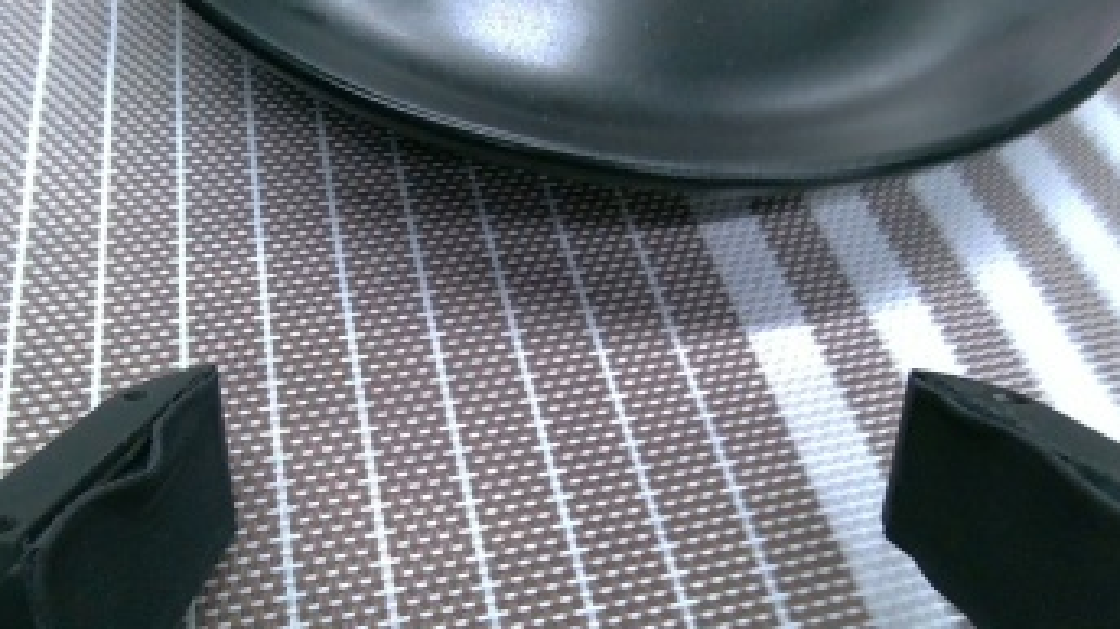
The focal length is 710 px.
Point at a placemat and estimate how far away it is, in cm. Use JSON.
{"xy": [564, 373], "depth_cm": 11.1}
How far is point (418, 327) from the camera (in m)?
0.114
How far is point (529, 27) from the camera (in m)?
0.144
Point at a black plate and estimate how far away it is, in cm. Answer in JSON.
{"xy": [727, 76], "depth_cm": 13.9}
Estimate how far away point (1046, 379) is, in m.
0.116
